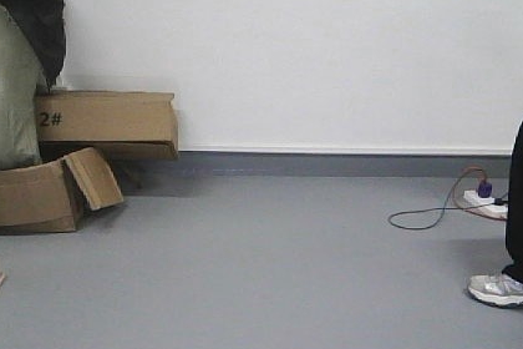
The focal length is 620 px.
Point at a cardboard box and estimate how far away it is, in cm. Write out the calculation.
Position in the image: (127, 125)
Endpoints: (106, 91), (106, 156)
Span in pixels = 156 - 91 = 65 px
Real span ≈ 25.4 cm
Distance from the camera = focal length * real span / span in pixels = 620 * 25.4 / 65 = 242.3 cm
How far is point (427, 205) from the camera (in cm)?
249.7
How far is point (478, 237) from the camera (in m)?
2.255
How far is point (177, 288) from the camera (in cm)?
189.4
